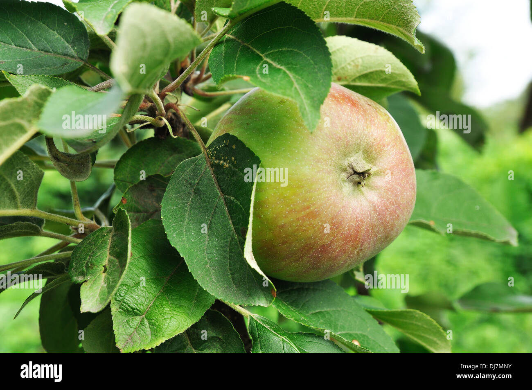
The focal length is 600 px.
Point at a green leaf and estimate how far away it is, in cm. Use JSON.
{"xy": [215, 222], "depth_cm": 22.7}
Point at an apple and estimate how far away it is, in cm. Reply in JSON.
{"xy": [322, 182], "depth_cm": 23.2}
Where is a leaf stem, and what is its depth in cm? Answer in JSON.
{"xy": [196, 61], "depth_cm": 23.1}
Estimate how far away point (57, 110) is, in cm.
18.4
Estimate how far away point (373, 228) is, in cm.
24.5
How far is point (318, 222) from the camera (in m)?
0.232
